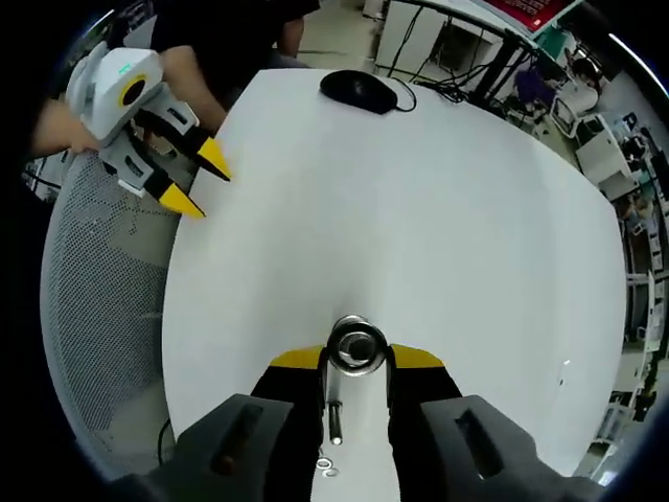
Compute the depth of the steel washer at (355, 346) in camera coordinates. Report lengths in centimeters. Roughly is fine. 13 centimeters
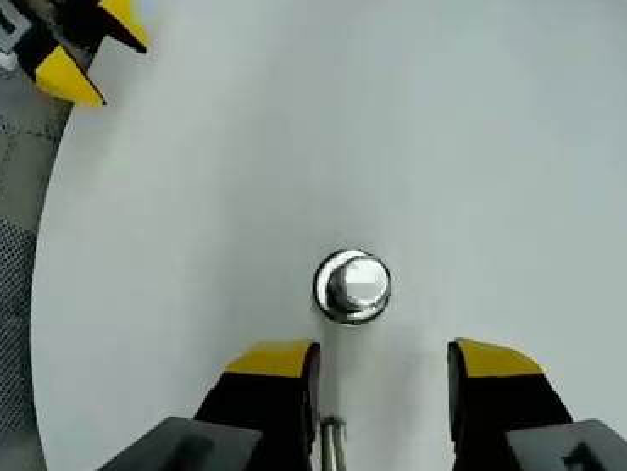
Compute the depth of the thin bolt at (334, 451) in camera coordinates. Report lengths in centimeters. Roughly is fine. 13 centimeters
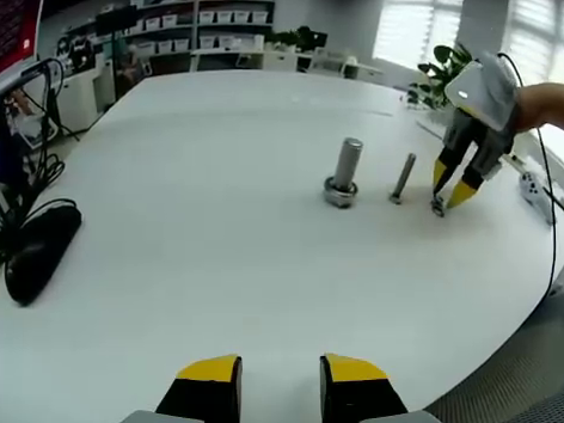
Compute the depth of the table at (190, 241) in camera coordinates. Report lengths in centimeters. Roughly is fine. 20 centimeters
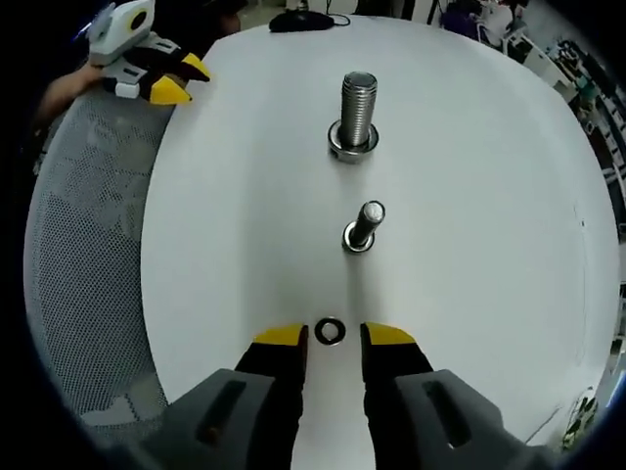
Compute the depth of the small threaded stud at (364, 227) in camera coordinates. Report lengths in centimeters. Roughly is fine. 9 centimeters
